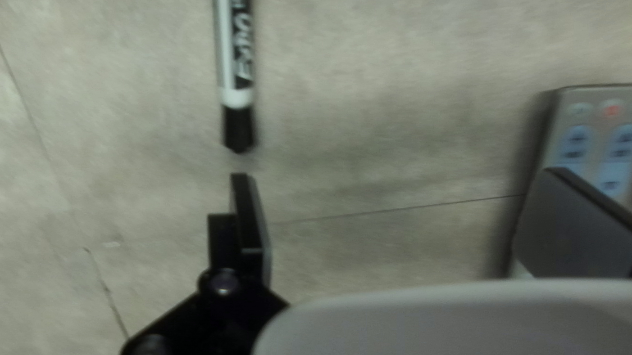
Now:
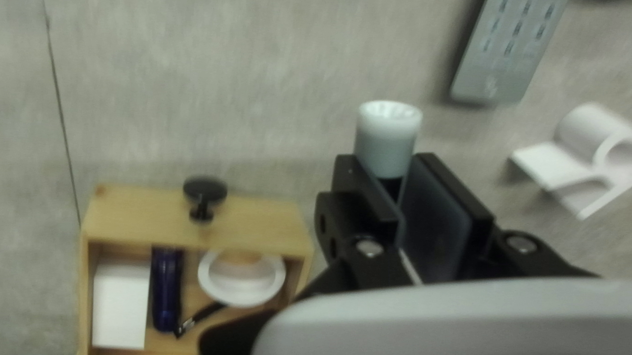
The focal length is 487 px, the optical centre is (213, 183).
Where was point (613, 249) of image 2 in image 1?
out of view
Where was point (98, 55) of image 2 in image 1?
[154, 305]
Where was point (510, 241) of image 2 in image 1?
on the gripper
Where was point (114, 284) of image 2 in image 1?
out of view
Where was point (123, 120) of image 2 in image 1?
hidden
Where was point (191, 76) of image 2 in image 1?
hidden
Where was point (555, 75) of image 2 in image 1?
hidden
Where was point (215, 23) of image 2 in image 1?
hidden
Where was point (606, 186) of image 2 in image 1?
out of view
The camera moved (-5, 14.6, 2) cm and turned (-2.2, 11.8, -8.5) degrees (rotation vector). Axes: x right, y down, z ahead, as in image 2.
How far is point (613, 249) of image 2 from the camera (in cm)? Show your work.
Same point in image 1: out of view, so can't triangulate
Depth by eye: about 41.9 cm
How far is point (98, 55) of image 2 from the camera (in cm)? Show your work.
Same point in image 1: (154, 305)
Lens distortion: small
Corrected for the turn = (154, 305) rotated by (2.2, -11.8, 8.5) degrees = (32, 273)
Disparity in y = 273 - 55 = 218 px
Pixels from centre = 273 - 183 = 90 px
Depth = (focal length * move down - pixels from centre * move ahead) / disparity = (487 * 14.6 - 90 * 2) / 218 = (7110.2 - 180) / 218 = 6930.2 / 218 = 31.8 cm
